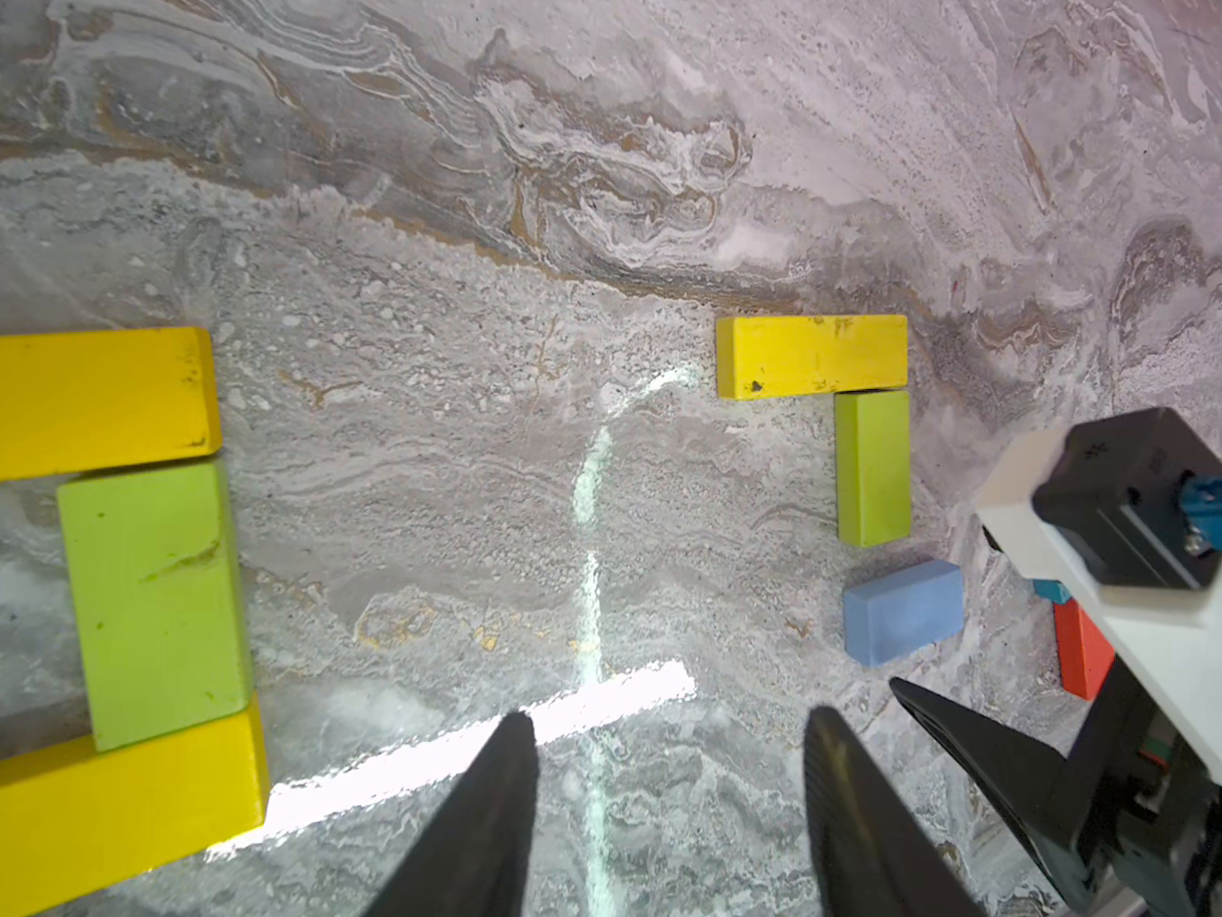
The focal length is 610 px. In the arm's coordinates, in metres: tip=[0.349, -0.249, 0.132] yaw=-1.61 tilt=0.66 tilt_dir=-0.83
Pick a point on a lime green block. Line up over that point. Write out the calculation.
Lime green block: at (150, 539)
Going straight down, the gripper lands at: (496, 550)
Gap right in the picture ≈ -0.085 m
Gap up in the picture ≈ 0.017 m
Picture right, in the arm's axes = (cos(yaw), sin(yaw)) = (cos(-1.61), sin(-1.61)) = (-0.039, -0.999)
Picture up, in the arm's axes = (-sin(yaw), cos(yaw)) = (0.999, -0.039)
Move = gap right × picture right + gap up × picture up = -0.085 × (-0.039, -0.999) + 0.017 × (0.999, -0.039) = (0.020, 0.084) m
New position = tip + move = (0.349, -0.249) + (0.020, 0.084) = (0.369, -0.165) m
Distance to move = √(0.020² + 0.084²) = 0.086 m
Lined up before the move (within 0.02 m)? 0.086 ≥ 0.02, so no
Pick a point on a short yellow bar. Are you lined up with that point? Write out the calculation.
Short yellow bar: at (779, 357)
Going straight down, the gripper lands at: (496, 550)
Gap right in the picture ≈ 0.103 m
Gap up in the picture ≈ 0.059 m
Picture right, in the arm's axes = (cos(yaw), sin(yaw)) = (cos(-1.61), sin(-1.61)) = (-0.039, -0.999)
Picture up, in the arm's axes = (-sin(yaw), cos(yaw)) = (0.999, -0.039)
Move = gap right × picture right + gap up × picture up = 0.103 × (-0.039, -0.999) + 0.059 × (0.999, -0.039) = (0.055, -0.105) m
New position = tip + move = (0.349, -0.249) + (0.055, -0.105) = (0.404, -0.354) m
Distance to move = √(0.055² + (-0.105)²) = 0.119 m
Lined up (within 0.02 m)? 0.119 ≥ 0.02, so no
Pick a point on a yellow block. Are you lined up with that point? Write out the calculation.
Yellow block: at (120, 403)
Going straight down, the gripper lands at: (496, 550)
Gap right in the picture ≈ -0.089 m
Gap up in the picture ≈ 0.048 m
Picture right, in the arm's axes = (cos(yaw), sin(yaw)) = (cos(-1.61), sin(-1.61)) = (-0.039, -0.999)
Picture up, in the arm's axes = (-sin(yaw), cos(yaw)) = (0.999, -0.039)
Move = gap right × picture right + gap up × picture up = -0.089 × (-0.039, -0.999) + 0.048 × (0.999, -0.039) = (0.051, 0.087) m
New position = tip + move = (0.349, -0.249) + (0.051, 0.087) = (0.400, -0.162) m
Distance to move = √(0.051² + 0.087²) = 0.101 m
Lined up (within 0.02 m)? 0.101 ≥ 0.02, so no
